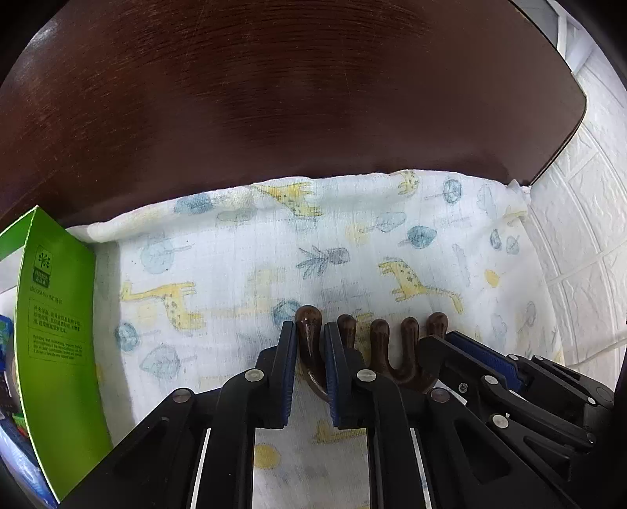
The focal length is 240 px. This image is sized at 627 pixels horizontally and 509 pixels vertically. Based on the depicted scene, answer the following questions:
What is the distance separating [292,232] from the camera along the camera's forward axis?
14.7cm

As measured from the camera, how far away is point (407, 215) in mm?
156

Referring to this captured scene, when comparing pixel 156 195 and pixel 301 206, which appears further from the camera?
pixel 301 206

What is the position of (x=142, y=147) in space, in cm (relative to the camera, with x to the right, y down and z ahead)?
(-8.0, -5.7, 8.3)

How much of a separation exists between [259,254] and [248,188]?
0.128ft

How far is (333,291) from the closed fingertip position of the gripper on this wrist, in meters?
0.03

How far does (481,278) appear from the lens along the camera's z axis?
15.2 cm

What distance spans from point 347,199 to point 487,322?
0.14 meters

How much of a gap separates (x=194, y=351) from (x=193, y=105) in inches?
4.77

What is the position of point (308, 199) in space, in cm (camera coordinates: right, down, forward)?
(-0.2, -4.1, 14.0)

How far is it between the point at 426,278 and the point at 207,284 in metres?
0.14

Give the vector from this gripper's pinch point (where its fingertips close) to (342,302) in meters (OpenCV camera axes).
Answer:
(0.018, -0.015, 0.005)

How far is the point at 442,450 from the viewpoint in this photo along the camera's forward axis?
45 millimetres

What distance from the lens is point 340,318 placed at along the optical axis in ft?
0.41

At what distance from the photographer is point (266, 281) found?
0.14m

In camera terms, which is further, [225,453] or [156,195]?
[156,195]

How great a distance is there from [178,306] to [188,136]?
0.09 m

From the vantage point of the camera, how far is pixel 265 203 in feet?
0.45

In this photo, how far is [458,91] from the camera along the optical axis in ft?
0.29

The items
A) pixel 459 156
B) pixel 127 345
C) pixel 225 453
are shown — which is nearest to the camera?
pixel 225 453

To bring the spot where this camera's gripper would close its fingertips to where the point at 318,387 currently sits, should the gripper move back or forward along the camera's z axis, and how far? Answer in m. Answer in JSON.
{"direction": "back", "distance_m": 0.019}

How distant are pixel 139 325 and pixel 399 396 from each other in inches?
5.50

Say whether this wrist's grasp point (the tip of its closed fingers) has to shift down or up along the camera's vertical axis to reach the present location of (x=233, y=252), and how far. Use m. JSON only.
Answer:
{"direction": "up", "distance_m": 0.044}

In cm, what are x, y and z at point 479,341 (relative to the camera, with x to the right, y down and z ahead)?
(11.8, 5.2, 13.4)

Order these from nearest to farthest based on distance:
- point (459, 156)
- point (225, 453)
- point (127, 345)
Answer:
point (225, 453) < point (127, 345) < point (459, 156)

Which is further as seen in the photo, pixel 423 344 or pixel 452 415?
pixel 423 344

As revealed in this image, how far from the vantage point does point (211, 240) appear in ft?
0.45
